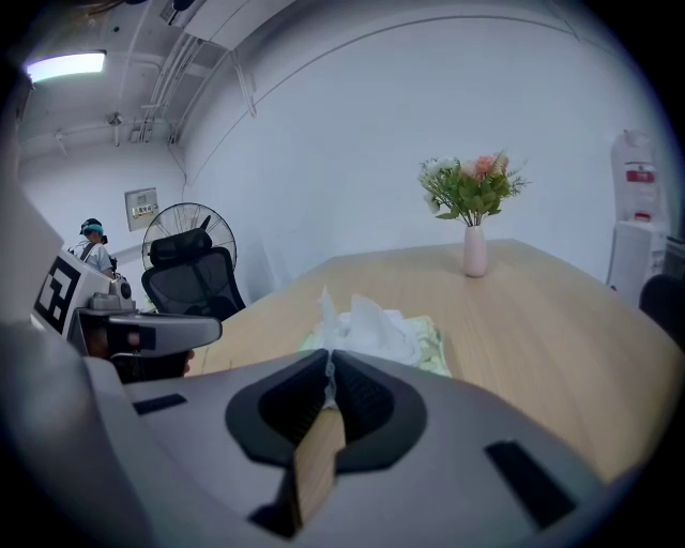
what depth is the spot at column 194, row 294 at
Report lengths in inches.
27.9 in
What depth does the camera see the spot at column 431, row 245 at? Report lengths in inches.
28.4 in
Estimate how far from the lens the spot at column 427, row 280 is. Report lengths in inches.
15.2 in
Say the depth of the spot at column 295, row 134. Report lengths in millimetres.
836 mm
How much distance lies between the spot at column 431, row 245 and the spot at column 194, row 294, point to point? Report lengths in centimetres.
126.6 cm
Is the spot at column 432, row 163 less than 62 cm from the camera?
yep
